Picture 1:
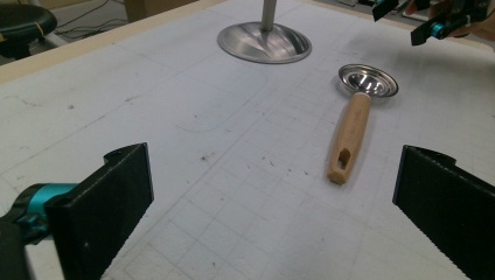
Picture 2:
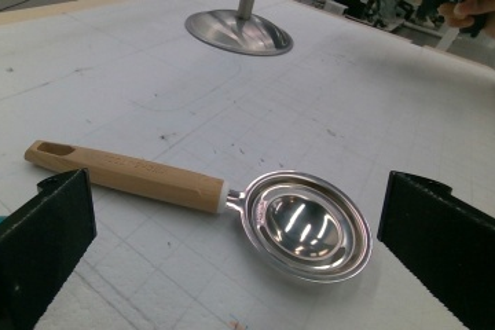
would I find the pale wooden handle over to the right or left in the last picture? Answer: Left
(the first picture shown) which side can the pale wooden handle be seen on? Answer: Right
